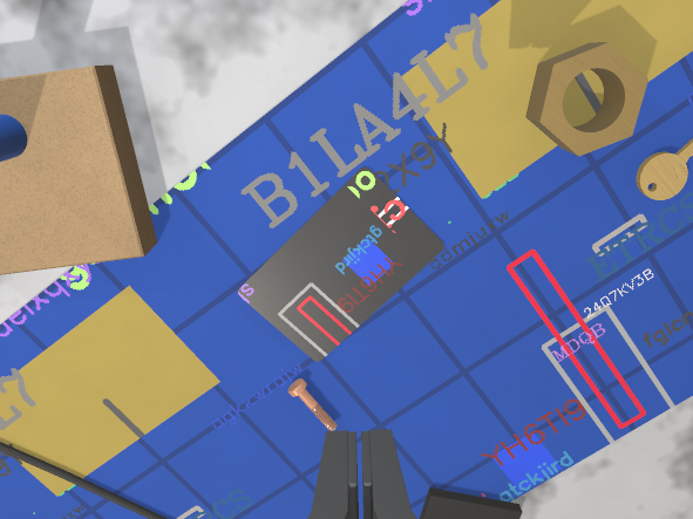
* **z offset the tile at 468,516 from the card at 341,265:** 42 mm
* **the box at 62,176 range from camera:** 243 mm
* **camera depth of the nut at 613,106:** 243 mm
